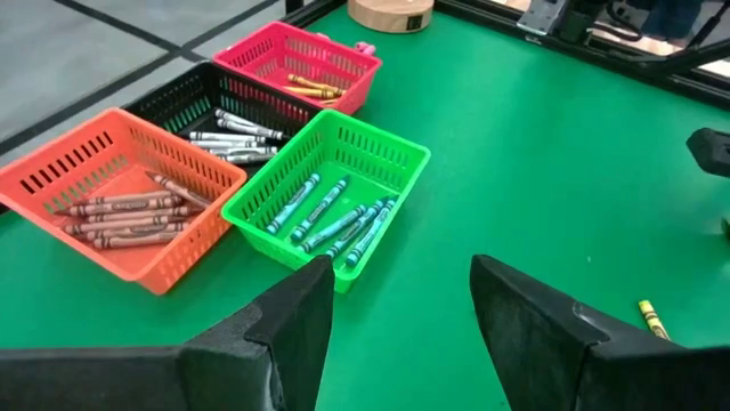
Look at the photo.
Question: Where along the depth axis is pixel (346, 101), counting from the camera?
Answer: approx. 388 mm

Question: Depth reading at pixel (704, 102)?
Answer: approx. 556 mm

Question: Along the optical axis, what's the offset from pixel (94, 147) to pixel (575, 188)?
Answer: approx. 83 mm

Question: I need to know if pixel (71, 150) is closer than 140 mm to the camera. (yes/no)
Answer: no

